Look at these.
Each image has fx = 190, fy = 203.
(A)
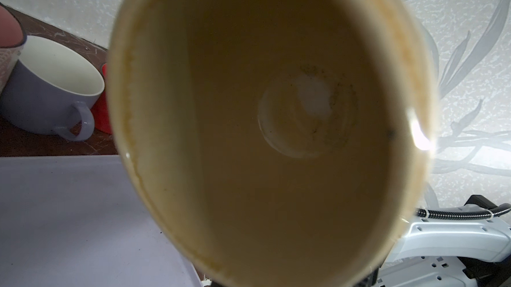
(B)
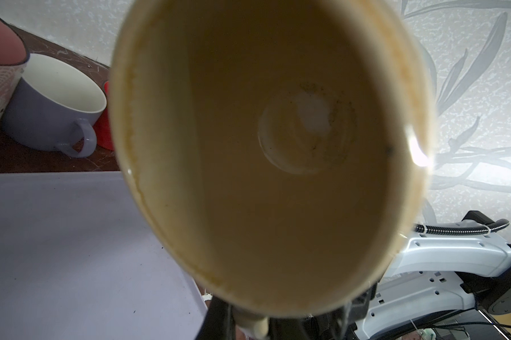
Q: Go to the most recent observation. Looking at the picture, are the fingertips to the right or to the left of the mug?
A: right
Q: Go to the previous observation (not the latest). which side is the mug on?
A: left
